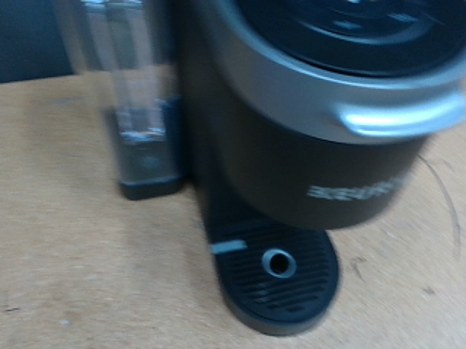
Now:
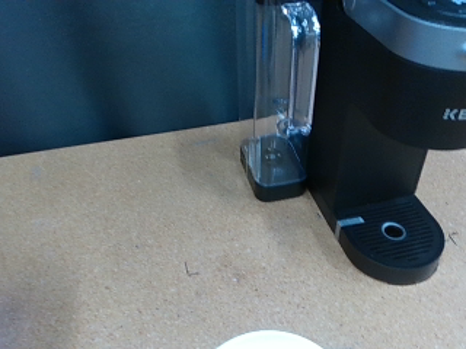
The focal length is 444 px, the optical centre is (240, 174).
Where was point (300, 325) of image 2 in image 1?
out of view
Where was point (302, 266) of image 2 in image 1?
[158, 303]
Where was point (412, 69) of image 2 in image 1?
[261, 119]
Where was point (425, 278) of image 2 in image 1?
[311, 328]
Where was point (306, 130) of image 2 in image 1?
[158, 136]
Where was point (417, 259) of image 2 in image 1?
[299, 309]
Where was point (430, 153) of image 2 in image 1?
hidden
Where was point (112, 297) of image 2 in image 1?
out of view
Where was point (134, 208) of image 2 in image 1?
out of view
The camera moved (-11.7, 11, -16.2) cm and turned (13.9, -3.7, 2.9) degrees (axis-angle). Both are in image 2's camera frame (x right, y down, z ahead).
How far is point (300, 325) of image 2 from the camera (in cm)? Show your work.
Same point in image 1: out of view, so can't triangulate
Depth ~ 48.6 cm
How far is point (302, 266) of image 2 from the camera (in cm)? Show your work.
Same point in image 1: (158, 303)
Lens distortion: small
Without the rotation = (158, 303) rotated by (-13.9, 3.7, -2.9) degrees = (190, 433)
Parallax in y = 433 - 266 = 167 px
Pixels from centre = 433 - 174 = 259 px
Depth = (focal length * move down - pixels from centre * move ahead) / parallax = (444 * 11 - 259 * (-16.2)) / 167 = (4884 - (-4195.8)) / 167 = 9079.8 / 167 = 54.4 cm
